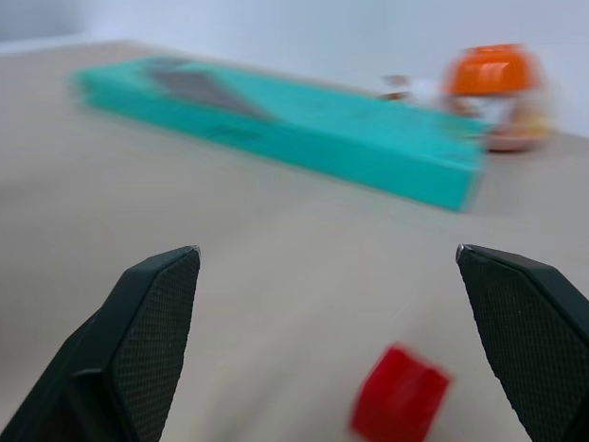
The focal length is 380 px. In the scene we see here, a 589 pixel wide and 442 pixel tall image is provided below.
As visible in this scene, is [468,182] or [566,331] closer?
[566,331]

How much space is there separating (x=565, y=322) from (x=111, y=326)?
7.6cm

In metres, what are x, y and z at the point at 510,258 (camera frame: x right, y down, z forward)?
(0.048, 0.008, 0.083)

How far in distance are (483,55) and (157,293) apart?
21.53 inches

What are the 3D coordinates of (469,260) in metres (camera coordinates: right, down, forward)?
(0.045, 0.010, 0.097)

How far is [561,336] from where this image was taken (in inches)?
2.51

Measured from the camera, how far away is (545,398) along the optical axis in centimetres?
6.7

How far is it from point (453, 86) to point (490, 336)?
49.2 cm

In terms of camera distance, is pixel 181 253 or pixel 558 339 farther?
pixel 181 253

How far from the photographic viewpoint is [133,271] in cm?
7.5

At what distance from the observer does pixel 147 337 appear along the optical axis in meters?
0.067

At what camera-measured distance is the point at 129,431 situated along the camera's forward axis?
61 mm

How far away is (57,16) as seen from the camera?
0.893m

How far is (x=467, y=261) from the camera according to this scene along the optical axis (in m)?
0.098

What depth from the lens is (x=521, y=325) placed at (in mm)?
74

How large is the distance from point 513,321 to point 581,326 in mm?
16

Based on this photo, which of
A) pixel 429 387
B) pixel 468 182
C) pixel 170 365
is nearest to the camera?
pixel 170 365
